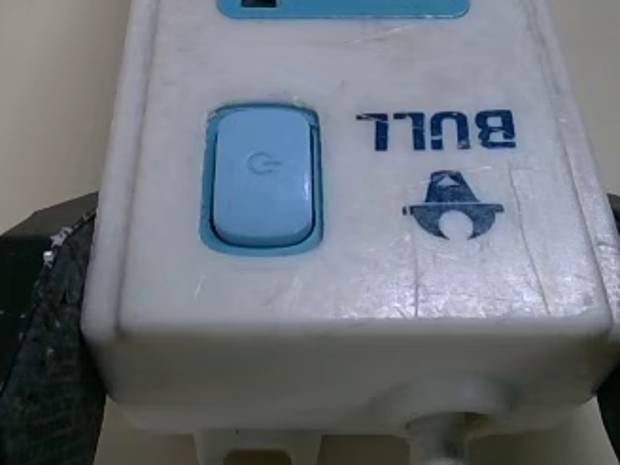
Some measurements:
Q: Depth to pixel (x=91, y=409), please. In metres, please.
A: approximately 0.079 metres
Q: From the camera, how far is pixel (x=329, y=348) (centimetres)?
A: approximately 7.5 centimetres
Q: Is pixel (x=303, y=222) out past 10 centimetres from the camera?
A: nope
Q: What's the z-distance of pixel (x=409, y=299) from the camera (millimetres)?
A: approximately 75 millimetres
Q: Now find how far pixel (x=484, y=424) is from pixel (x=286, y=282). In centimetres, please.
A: approximately 3.0 centimetres
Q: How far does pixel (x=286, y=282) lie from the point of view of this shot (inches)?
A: approximately 3.0 inches
